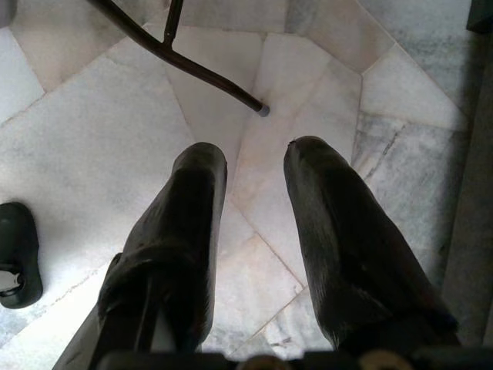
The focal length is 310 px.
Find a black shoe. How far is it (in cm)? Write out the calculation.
Position in the image: (15, 255)
Endpoints: (21, 203), (21, 307)
Size in pixels = 307 - 203 = 104 px
Physical size ≈ 19.2 cm
Depth = focal length × physical size / size in pixels = 310 × 19.2 / 104 = 57.2 cm
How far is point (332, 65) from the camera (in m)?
0.671
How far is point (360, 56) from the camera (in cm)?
67.8
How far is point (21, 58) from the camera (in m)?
0.588
